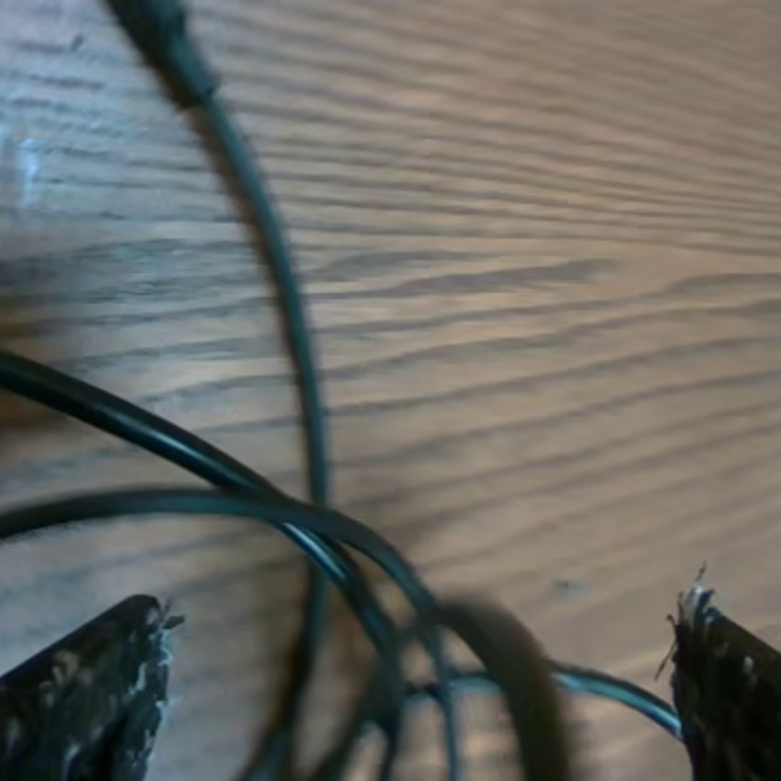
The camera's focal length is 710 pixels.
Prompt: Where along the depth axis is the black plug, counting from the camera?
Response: Roughly 12.4 centimetres.

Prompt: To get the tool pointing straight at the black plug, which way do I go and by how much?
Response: 4.6 centimetres left and 7.1 centimetres up in the gripper's own frame.

